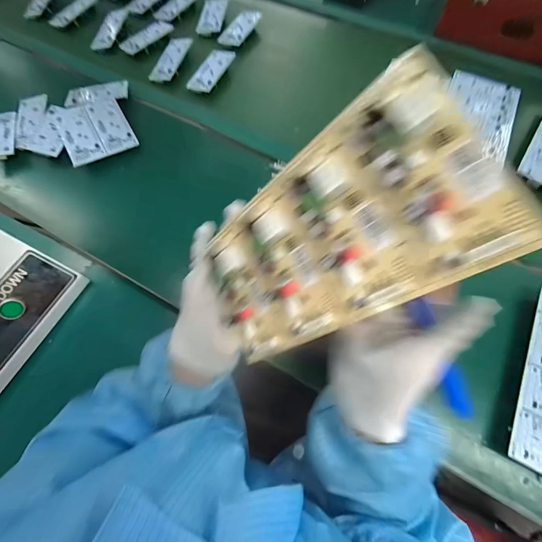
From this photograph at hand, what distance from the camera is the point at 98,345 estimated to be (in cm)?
50.3

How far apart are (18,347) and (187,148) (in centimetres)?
47.9

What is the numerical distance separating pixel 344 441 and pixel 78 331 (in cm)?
45.9

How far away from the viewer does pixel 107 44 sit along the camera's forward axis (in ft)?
1.926

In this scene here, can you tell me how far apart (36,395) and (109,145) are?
42.9 centimetres

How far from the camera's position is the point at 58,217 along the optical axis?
560mm

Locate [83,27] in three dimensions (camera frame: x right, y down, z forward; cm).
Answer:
(-44.4, -57.6, 64.9)

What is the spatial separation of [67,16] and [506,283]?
1.031 m

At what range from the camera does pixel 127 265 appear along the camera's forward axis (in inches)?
26.00

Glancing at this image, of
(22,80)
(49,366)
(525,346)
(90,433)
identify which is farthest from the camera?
(22,80)

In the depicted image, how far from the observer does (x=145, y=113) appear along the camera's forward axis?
54.6 cm

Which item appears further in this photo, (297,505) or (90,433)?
(90,433)

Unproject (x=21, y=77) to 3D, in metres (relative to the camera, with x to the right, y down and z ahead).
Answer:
(-0.929, -0.718, 1.021)

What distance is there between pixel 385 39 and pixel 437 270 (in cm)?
75.8

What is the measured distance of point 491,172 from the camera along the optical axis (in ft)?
0.443

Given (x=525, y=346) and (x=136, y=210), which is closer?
(x=525, y=346)

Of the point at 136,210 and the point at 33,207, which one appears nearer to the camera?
the point at 33,207

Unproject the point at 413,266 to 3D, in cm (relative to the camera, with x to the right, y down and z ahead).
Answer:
(8.3, -0.3, 16.0)

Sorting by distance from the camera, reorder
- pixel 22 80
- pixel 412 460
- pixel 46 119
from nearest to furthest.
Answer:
1. pixel 412 460
2. pixel 46 119
3. pixel 22 80

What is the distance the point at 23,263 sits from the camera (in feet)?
1.303

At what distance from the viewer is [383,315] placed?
0.735 ft

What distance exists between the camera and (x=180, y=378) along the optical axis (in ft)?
0.857

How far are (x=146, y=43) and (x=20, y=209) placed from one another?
0.429 meters
